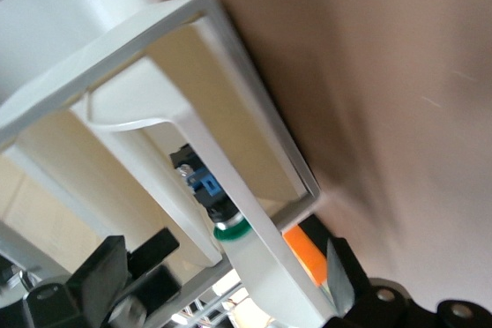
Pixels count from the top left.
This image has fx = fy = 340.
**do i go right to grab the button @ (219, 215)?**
No.

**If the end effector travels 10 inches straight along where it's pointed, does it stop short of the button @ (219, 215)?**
No.

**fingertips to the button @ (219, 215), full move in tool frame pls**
Left by 0.7 inches, down by 1.6 inches and forward by 6.8 inches.

